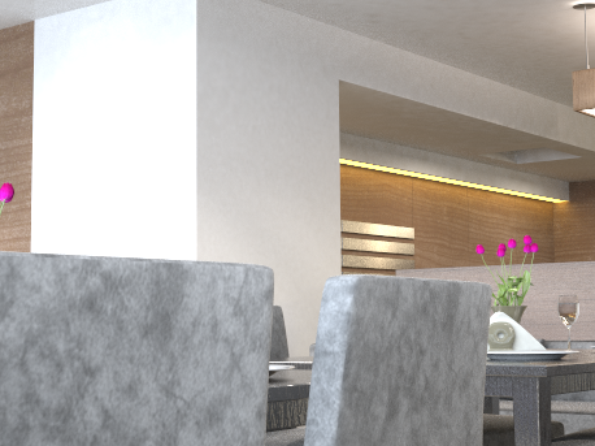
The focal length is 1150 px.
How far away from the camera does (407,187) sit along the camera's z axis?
9.84m

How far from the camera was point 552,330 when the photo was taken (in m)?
5.70

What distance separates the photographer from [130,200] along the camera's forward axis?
613 centimetres

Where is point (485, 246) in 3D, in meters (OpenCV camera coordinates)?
(1.78, 0.22, 10.88)

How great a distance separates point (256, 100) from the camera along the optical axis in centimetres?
627

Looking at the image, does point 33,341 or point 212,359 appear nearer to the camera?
point 33,341

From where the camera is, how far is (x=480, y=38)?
722 centimetres

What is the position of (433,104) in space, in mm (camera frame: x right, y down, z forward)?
(921, -801, 7757)

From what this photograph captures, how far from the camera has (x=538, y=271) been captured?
5.77 m

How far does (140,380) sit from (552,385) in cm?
132

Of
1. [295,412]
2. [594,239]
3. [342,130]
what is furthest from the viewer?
[594,239]

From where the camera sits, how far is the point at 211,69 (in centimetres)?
599

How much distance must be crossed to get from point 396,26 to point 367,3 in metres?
0.55

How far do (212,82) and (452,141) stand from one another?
367cm

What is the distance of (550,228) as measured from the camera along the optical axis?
12.0 m

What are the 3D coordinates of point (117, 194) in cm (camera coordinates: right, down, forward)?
(-97, -15, 619)

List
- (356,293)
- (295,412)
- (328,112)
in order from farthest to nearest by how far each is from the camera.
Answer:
(328,112) > (295,412) > (356,293)

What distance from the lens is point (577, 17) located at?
265 inches

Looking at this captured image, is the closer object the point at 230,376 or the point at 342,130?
the point at 230,376

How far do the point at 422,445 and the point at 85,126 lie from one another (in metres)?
5.25

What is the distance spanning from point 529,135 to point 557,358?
693 centimetres

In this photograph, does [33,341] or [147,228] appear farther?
[147,228]

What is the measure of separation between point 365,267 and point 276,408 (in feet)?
25.6
